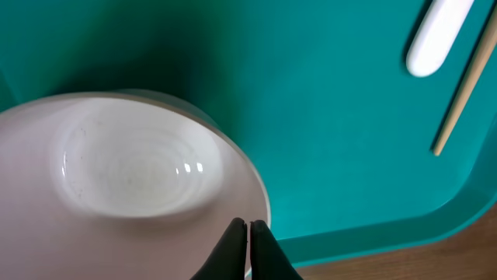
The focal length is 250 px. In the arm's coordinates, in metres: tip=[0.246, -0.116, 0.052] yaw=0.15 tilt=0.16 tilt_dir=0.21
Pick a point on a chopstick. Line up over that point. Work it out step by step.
Chopstick: pixel (470, 75)
Going straight down, the gripper lands at: (236, 175)
Error right in the image ≈ 0.134 m
Error up in the image ≈ 0.045 m
Image right, in the arm's axes = (cos(yaw), sin(yaw)) = (cos(0.15), sin(0.15)) = (0.989, 0.149)
Image up, in the arm's axes = (-sin(yaw), cos(yaw)) = (-0.149, 0.989)
Move = error right * image right + error up * image up = 0.134 * (0.989, 0.149) + 0.045 * (-0.149, 0.989) = (0.126, 0.064) m
Goal = tip + move = (0.246, -0.116) + (0.126, 0.064) = (0.372, -0.052) m
Distance to move = sqrt(0.126^2 + 0.064^2) = 0.141 m
Lined up already (within 0.02 m)? 0.141 >= 0.02, so no
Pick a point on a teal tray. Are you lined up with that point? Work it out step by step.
Teal tray: pixel (289, 67)
Going straight down, the gripper lands at: (236, 175)
Error right in the image ≈ 0.029 m
Error up in the image ≈ 0.050 m
Image right, in the arm's axes = (cos(yaw), sin(yaw)) = (cos(0.15), sin(0.15)) = (0.989, 0.149)
Image up, in the arm's axes = (-sin(yaw), cos(yaw)) = (-0.149, 0.989)
Move = error right * image right + error up * image up = 0.029 * (0.989, 0.149) + 0.050 * (-0.149, 0.989) = (0.021, 0.054) m
Goal = tip + move = (0.246, -0.116) + (0.021, 0.054) = (0.267, -0.062) m
Distance to move = sqrt(0.021^2 + 0.054^2) = 0.058 m
Lined up (within 0.02 m)? 0.058 >= 0.02, so no
